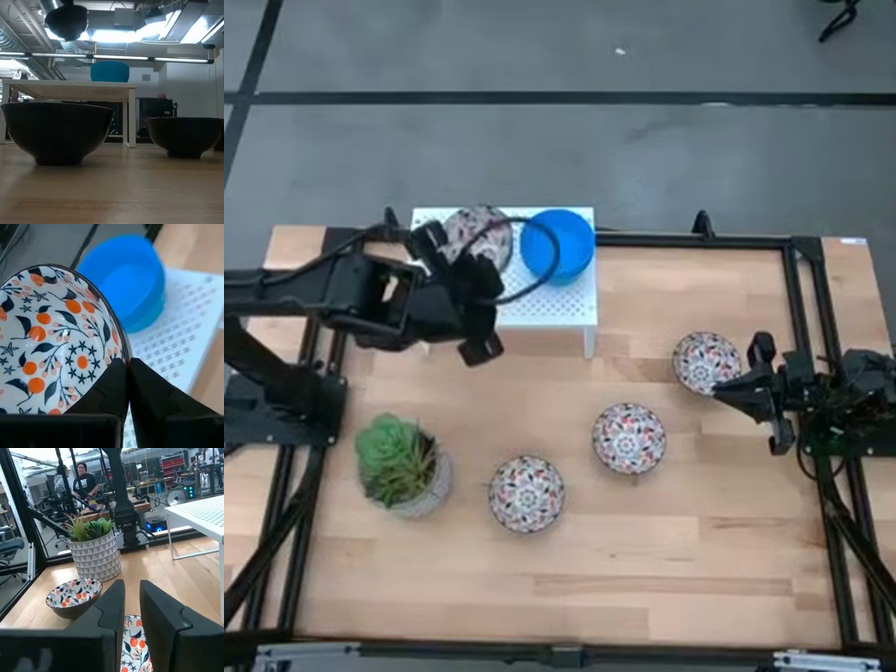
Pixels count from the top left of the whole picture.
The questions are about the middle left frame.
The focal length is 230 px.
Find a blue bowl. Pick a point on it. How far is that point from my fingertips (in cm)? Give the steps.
Where the fingertips would meet: at (121, 372), depth ~ 11.0 cm
Blue bowl: at (128, 278), depth ~ 31.4 cm
Ahead = object depth - fingertip depth = 31.4 - 11.0 = 20.4 cm
Right of the fingertips ~ 2.8 cm
Down from the fingertips ~ -9.2 cm
Straight-line distance = sqrt(ahead**2 + right**2 + down**2) = sqrt(20.4**2 + 2.8**2 + (-9.2)**2) = 22.6 cm
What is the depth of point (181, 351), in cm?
27.4
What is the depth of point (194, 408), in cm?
6.2
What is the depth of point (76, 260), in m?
1.928
